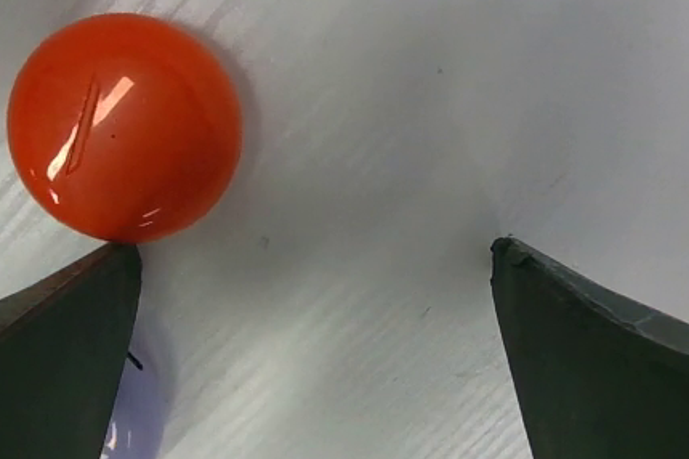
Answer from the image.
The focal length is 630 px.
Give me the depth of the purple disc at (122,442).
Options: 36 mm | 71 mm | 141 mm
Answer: 141 mm
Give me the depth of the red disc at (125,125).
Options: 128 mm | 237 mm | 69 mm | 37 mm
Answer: 128 mm
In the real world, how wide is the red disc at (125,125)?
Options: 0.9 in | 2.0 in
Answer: 2.0 in
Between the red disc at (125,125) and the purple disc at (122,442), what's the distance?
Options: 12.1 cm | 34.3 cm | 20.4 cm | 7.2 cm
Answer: 7.2 cm
